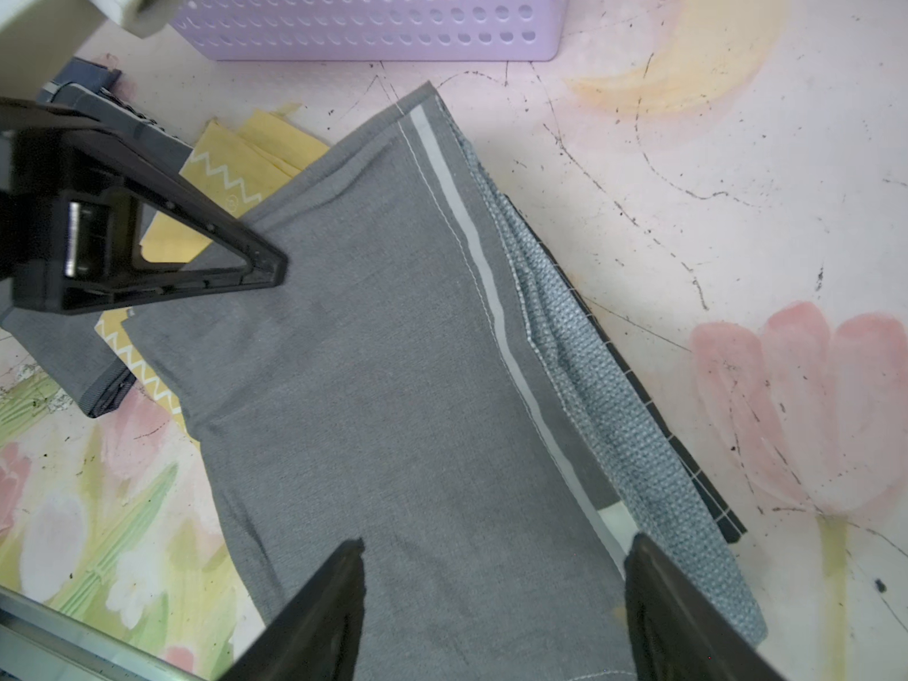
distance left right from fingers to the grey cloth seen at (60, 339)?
33.0 centimeters to the left, approximately.

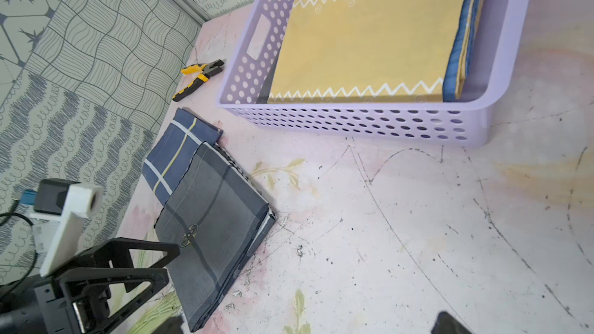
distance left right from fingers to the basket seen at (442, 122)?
10.9 centimeters to the right, approximately.

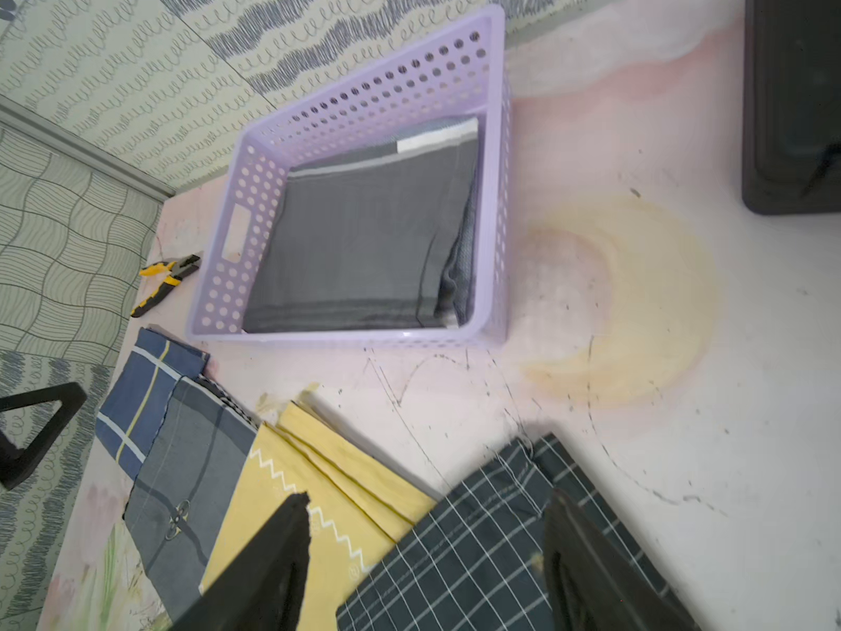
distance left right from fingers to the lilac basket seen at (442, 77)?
1.7 centimeters to the right, approximately.

